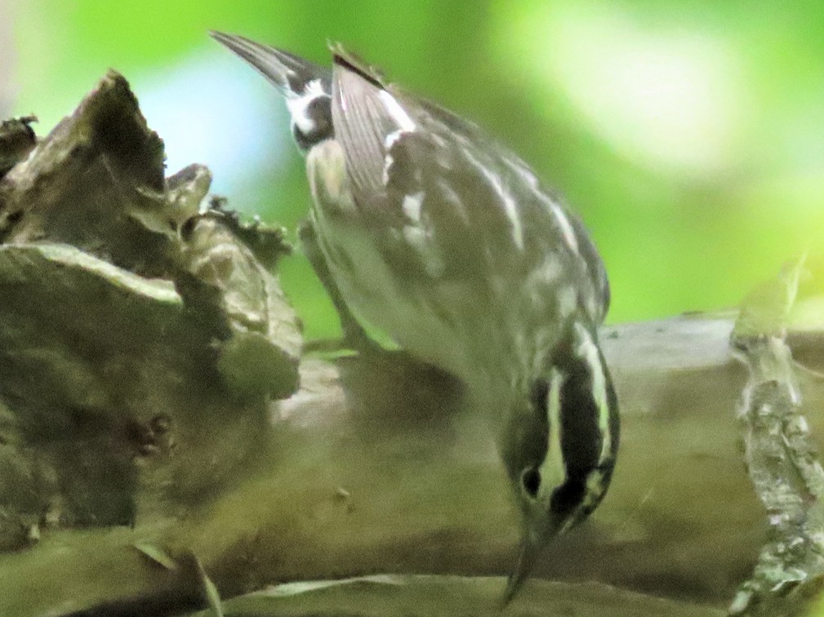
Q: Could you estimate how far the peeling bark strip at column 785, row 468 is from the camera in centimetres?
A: 22.5 centimetres
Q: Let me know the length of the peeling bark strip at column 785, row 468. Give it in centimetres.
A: 4.9 centimetres
